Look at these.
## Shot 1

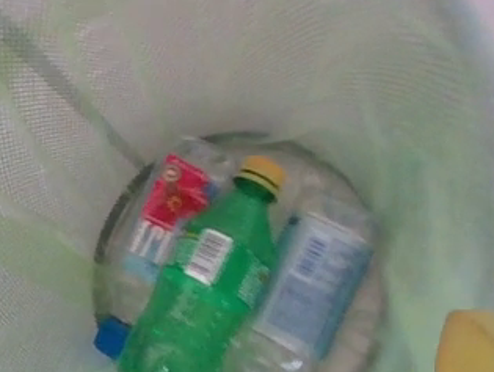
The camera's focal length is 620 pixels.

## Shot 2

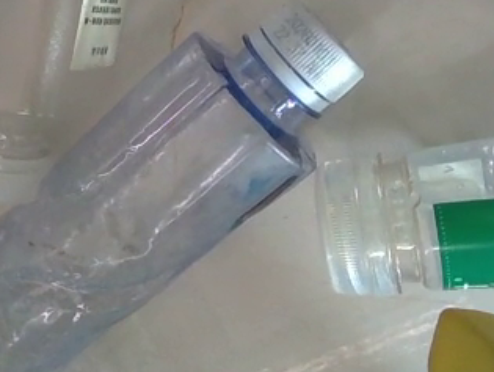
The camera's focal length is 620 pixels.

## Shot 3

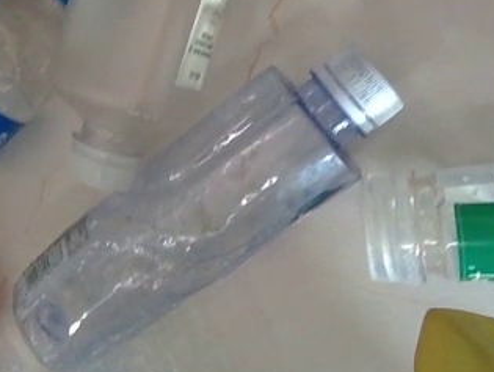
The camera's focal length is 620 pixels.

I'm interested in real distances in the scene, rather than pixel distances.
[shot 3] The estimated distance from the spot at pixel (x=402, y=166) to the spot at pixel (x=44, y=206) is 173 millimetres.
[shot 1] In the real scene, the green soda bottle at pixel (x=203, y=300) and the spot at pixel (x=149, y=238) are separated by 63 millimetres, point to point.
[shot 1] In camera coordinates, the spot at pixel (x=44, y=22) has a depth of 289 millimetres.
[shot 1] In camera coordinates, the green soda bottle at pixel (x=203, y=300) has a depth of 387 millimetres.
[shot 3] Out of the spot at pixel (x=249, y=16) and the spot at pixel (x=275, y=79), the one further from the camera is the spot at pixel (x=249, y=16).
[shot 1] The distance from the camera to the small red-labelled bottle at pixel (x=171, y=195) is 428 millimetres.
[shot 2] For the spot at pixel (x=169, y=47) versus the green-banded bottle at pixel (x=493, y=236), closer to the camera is the green-banded bottle at pixel (x=493, y=236).
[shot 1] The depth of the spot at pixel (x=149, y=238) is 422 millimetres.
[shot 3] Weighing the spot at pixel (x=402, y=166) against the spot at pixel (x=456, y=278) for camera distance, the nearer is the spot at pixel (x=456, y=278).
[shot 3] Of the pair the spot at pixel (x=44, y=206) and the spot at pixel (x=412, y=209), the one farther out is the spot at pixel (x=44, y=206).
